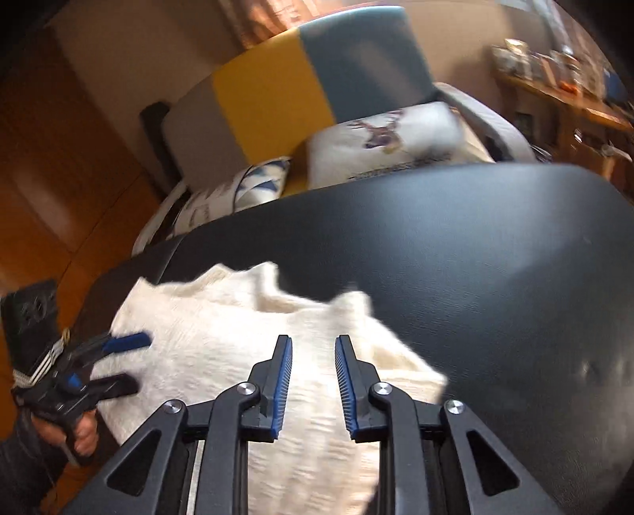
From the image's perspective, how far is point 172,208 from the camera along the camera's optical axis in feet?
3.05

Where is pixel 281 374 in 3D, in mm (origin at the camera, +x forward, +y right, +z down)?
(90, -12, 39)

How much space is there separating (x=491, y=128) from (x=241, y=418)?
24.92 inches

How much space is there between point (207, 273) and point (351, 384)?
31.9cm

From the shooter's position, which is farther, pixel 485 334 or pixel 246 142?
pixel 246 142

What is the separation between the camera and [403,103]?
2.041 feet

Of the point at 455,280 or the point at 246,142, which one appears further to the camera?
the point at 246,142

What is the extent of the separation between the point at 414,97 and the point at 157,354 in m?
0.94

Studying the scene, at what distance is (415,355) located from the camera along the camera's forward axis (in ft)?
0.61

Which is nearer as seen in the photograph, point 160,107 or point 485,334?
point 485,334

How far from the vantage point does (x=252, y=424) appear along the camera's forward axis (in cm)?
6.4

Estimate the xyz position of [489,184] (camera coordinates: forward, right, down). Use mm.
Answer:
(259, 251, -129)

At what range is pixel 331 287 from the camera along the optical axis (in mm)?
269

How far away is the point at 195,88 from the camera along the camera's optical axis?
695 millimetres

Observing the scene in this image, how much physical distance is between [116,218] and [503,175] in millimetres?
1630

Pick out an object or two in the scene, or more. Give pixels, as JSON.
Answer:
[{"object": "sweater", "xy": [222, 329]}, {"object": "wood floor", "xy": [60, 198]}]

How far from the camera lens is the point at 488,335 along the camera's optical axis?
0.546 ft

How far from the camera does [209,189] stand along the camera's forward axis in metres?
0.91
